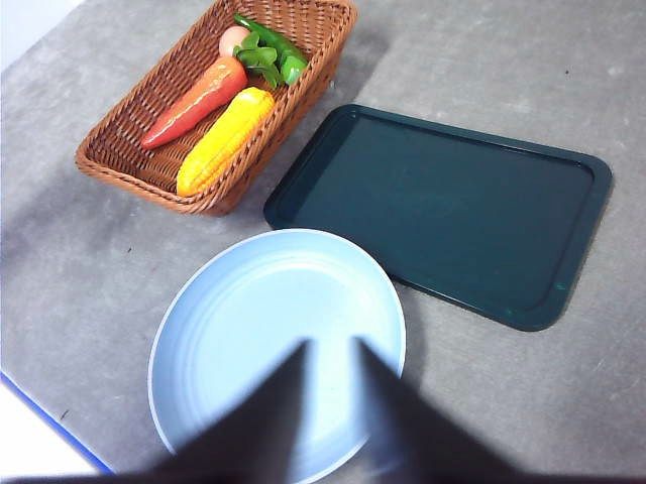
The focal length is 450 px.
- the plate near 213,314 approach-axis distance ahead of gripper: 23.7 centimeters.
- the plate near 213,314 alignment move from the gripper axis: 10.1 centimeters to the left and 12.8 centimeters down.
